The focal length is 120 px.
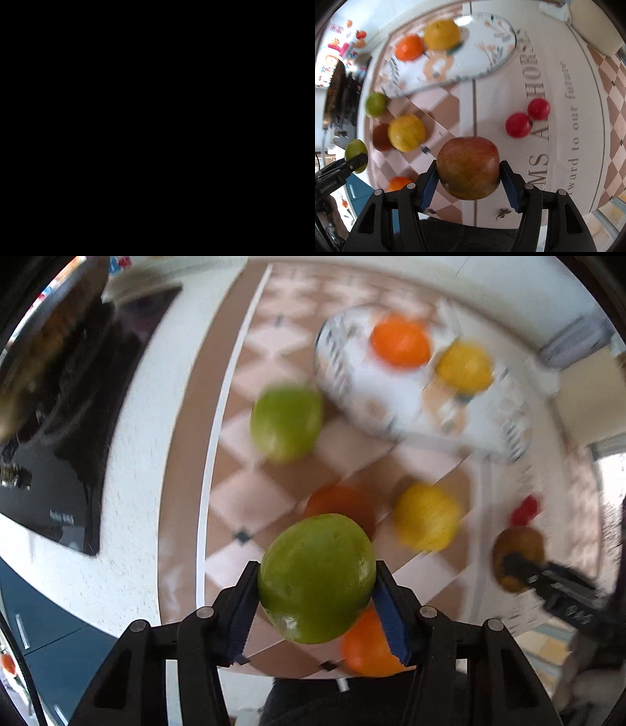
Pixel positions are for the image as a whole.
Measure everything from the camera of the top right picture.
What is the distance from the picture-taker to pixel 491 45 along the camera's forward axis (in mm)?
152

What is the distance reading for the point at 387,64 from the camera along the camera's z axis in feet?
0.658

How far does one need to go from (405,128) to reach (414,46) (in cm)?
15.0

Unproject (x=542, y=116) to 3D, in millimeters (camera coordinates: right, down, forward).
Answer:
(85, -18, 122)

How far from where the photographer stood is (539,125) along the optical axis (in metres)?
0.139

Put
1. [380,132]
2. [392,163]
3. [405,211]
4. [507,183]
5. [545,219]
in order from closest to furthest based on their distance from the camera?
[405,211] < [507,183] < [545,219] < [380,132] < [392,163]

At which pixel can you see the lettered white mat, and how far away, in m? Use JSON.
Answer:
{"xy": [557, 116], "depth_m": 0.131}

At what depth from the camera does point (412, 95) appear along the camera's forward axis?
0.201 metres

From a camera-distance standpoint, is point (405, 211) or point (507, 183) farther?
point (507, 183)

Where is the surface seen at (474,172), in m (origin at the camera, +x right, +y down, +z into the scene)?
(0.003, 0.030, 0.084)

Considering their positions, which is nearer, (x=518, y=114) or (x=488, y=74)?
(x=518, y=114)

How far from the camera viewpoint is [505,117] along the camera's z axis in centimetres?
15.3

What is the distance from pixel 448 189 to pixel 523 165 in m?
0.102

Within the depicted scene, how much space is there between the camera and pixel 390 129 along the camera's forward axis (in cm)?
15.0

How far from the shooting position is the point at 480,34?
0.158 m

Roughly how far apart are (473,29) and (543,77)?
0.492 feet

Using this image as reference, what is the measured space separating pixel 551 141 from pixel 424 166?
19.7 centimetres

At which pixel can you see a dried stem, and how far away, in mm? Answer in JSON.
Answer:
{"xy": [502, 212], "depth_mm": 147}

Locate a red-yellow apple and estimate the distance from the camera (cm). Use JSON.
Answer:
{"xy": [468, 167], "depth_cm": 8.5}

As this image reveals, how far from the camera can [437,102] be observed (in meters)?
0.184
